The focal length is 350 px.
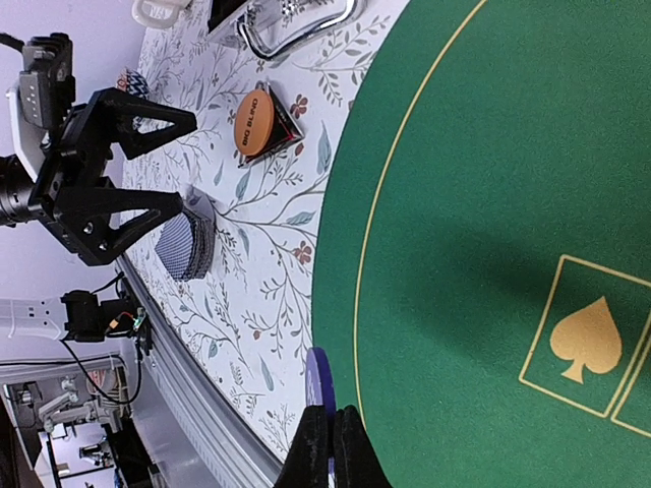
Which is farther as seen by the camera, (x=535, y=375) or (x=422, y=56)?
(x=422, y=56)

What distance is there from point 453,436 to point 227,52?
1.139ft

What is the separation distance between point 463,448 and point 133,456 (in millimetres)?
3958

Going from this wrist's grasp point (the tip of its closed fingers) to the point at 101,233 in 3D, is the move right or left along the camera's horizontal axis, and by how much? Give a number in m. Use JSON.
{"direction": "left", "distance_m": 0.152}

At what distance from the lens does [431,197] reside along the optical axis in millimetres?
150

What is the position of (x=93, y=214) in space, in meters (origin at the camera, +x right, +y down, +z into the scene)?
(-0.139, -0.017, 0.173)

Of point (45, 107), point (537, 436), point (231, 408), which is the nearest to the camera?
point (537, 436)

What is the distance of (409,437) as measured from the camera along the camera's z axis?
163 mm

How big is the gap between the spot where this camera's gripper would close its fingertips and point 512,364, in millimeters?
82

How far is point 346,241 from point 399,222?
0.04m

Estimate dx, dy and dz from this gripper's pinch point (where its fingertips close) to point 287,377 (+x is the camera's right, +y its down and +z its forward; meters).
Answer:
(-0.031, 0.047, 0.147)

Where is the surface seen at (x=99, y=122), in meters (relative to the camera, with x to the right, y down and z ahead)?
(-0.170, -0.089, 0.210)

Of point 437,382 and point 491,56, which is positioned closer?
point 491,56

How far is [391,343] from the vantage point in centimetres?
17.1

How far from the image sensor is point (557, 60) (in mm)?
102

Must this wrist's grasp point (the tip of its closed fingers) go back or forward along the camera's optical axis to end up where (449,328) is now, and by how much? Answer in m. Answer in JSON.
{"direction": "forward", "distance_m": 0.054}

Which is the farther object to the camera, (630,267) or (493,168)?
(493,168)

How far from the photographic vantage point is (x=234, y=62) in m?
0.28

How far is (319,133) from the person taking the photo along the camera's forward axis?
8.01 inches

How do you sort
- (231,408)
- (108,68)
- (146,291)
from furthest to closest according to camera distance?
(108,68)
(146,291)
(231,408)

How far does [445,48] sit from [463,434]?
0.598 ft

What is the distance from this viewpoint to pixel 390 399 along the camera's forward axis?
17.2 centimetres

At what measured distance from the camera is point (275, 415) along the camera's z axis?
0.26m

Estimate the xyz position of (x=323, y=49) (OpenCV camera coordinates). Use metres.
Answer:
(-0.002, -0.122, 0.196)

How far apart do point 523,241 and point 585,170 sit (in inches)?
1.48

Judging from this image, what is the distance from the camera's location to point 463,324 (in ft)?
0.47

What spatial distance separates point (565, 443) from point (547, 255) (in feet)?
0.27
